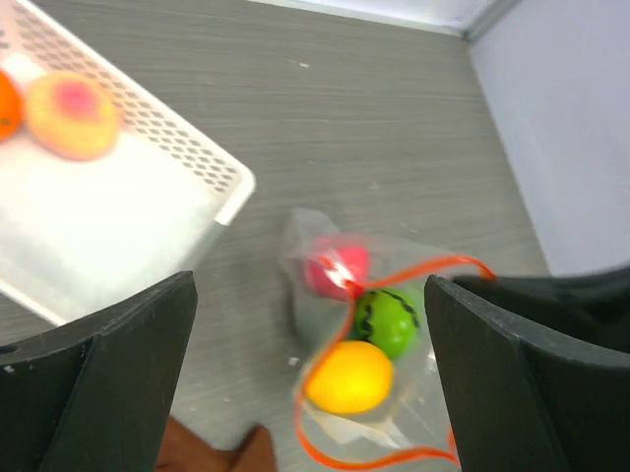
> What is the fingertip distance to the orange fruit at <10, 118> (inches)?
About 14.3 in
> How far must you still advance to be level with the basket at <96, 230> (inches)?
About 6.7 in
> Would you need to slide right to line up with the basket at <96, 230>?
No
